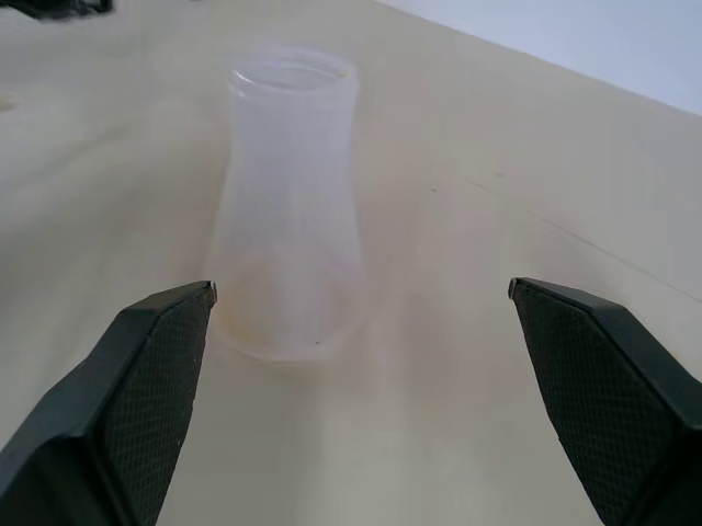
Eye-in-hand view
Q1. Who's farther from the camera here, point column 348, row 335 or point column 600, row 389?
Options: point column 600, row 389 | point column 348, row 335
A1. point column 348, row 335

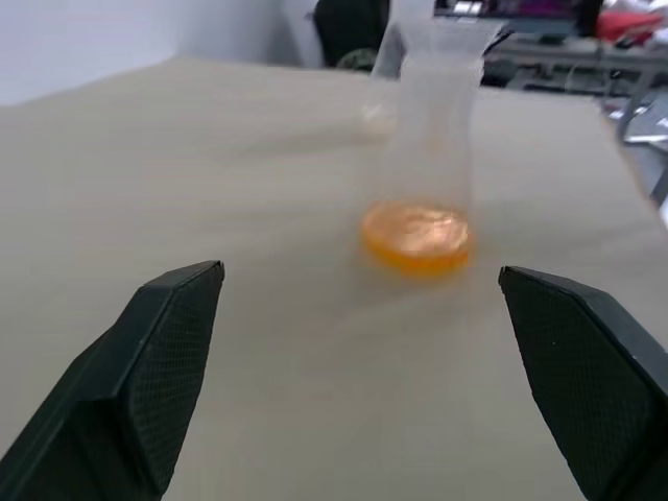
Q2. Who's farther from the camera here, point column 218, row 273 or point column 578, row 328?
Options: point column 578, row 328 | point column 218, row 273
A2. point column 218, row 273

